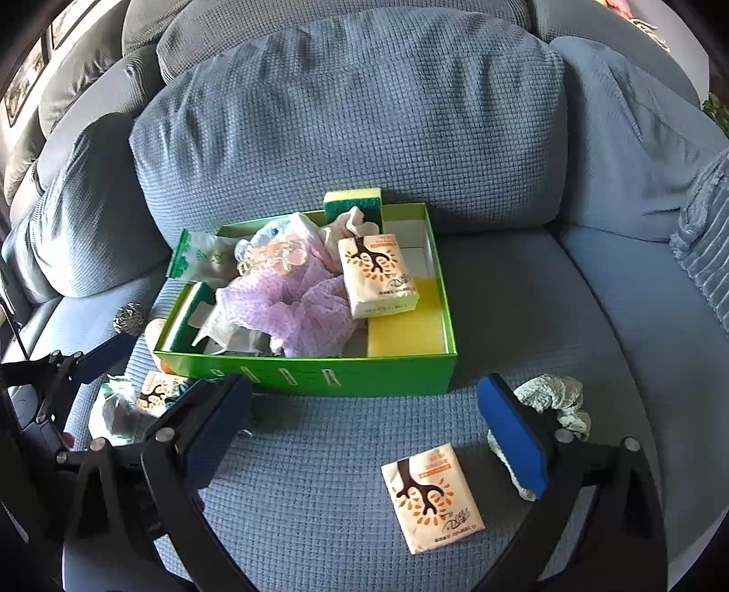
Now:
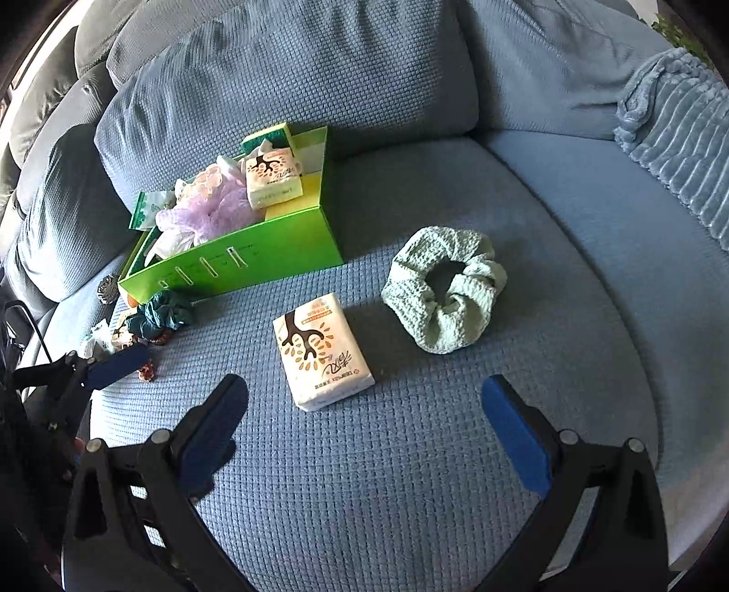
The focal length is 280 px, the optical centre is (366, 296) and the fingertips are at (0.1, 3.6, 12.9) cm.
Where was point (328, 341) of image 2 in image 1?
[448, 498]
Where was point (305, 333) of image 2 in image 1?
[423, 488]
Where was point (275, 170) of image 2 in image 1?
[386, 273]
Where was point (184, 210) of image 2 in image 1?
[258, 297]
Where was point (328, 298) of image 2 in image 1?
[446, 450]
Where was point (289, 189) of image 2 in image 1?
[403, 305]
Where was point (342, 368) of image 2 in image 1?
[462, 524]
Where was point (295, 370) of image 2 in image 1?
[412, 523]
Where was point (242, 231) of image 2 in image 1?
[350, 360]
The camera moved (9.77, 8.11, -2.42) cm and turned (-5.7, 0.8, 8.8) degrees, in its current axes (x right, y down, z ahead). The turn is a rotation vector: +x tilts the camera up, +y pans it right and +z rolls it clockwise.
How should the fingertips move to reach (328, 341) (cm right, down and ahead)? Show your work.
In image 1: (448, 498)
Lens distortion: too large to triangulate
Estimated depth ≈ 18.4 cm
Right of the camera = (x - centre x) · depth / focal length = (328 - 366) · 18.4 / 280 = -2.5 cm
Down from the camera = (y - centre y) · depth / focal length = (341 - 296) · 18.4 / 280 = 3.0 cm
From the fingertips = (right, down, depth) - fingertips = (-2.5, 3.0, 18.4) - (0.1, 3.6, 12.9) = (-2.6, -0.6, 5.5) cm
Would the fingertips close on that exact spot? no
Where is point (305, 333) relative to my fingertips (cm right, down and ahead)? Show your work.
In image 1: (423, 488)
Lens distortion: too large to triangulate
Estimated depth ≈ 19.1 cm
Right of the camera ≈ -4.3 cm
Down from the camera ≈ 2.6 cm
From the fingertips = (right, down, depth) - fingertips = (-4.3, 2.6, 19.1) - (0.1, 3.6, 12.9) = (-4.4, -1.0, 6.2) cm
Would the fingertips close on that exact spot? no
